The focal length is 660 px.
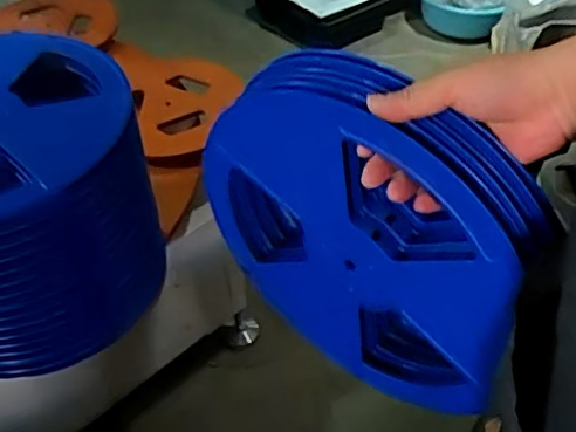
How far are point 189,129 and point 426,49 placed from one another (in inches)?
54.37

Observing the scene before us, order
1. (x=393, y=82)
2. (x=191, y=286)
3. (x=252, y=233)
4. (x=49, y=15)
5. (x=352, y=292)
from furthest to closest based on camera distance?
(x=49, y=15)
(x=191, y=286)
(x=252, y=233)
(x=352, y=292)
(x=393, y=82)

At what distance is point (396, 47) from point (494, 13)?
1.130 feet

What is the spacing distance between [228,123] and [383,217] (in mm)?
147

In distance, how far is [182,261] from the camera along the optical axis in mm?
1127

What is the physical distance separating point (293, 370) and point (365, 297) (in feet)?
2.76

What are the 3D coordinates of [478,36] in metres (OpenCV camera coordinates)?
(0.656, -0.618, 2.266)

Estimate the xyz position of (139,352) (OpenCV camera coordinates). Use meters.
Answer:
(-0.264, 0.244, 1.184)

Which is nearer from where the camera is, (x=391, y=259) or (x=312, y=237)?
(x=391, y=259)

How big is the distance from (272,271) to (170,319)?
596 millimetres

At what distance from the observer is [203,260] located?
1148mm

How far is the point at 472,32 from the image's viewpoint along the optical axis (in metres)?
2.26

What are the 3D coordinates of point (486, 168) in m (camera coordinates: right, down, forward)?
(0.125, -0.030, 0.416)

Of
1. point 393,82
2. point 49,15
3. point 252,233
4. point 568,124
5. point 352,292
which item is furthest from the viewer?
point 49,15

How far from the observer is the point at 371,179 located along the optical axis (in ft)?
1.46

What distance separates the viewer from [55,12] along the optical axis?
1375 mm

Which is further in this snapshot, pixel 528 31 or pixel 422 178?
pixel 528 31

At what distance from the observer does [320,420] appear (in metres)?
1.32

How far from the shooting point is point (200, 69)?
1182mm

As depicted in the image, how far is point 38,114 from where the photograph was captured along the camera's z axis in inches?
28.21

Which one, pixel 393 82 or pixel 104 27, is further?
pixel 104 27

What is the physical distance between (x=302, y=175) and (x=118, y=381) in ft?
2.57

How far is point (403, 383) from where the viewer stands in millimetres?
612
